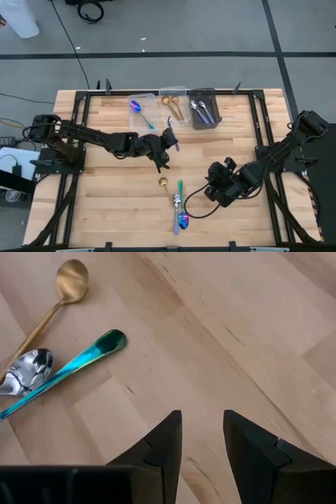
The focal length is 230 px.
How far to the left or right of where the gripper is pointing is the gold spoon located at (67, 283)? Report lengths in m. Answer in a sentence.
It's 0.121 m to the left.
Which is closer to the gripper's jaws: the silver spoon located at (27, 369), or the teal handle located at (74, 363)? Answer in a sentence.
The teal handle is the nearer one.
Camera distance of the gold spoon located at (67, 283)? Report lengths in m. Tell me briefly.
Roughly 0.213 m from the viewpoint.
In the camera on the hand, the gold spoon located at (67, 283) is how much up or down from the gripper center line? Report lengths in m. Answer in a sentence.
Move 0.066 m up.
